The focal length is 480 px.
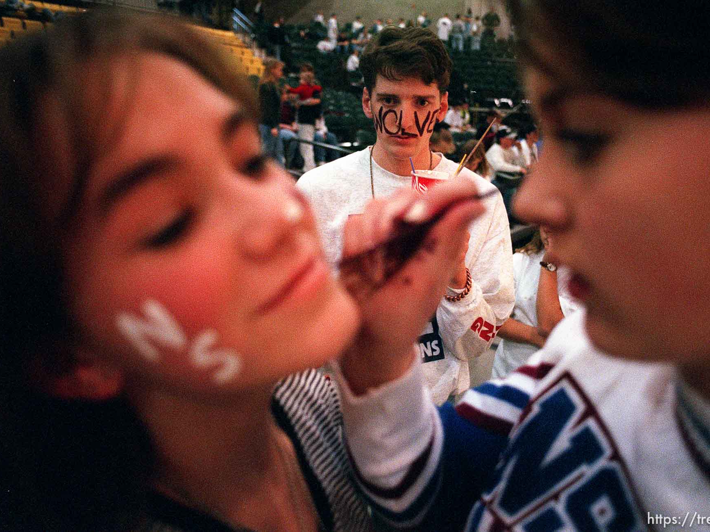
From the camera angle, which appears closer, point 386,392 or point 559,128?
point 559,128

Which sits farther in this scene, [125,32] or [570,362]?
[570,362]

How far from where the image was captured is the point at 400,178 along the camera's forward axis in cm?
145

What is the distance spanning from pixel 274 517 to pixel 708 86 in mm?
719

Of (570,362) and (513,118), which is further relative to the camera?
(513,118)

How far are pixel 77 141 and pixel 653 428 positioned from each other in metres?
0.68

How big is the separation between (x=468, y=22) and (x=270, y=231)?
622 inches

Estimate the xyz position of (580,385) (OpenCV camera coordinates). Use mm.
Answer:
(294, 156, 620)

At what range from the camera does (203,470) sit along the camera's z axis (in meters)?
0.63

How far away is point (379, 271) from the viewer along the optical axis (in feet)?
2.10

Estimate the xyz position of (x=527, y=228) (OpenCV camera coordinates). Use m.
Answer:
(1.05, -0.23, 2.91)

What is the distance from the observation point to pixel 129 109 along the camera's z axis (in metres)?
0.46

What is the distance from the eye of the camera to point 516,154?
19.1 ft

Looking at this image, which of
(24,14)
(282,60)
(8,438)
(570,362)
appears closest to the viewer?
(8,438)

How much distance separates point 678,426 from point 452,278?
2.27 feet

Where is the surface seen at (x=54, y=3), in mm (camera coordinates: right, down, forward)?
(-4705, -4128, 7689)

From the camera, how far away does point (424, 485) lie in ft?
2.14

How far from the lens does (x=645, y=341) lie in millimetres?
438

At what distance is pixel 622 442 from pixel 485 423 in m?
0.22

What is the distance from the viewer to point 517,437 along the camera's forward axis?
0.65m

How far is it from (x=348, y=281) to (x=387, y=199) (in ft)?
0.41

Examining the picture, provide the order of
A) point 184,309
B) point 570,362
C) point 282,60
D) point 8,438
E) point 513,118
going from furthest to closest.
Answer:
point 282,60
point 513,118
point 570,362
point 8,438
point 184,309

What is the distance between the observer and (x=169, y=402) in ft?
1.92
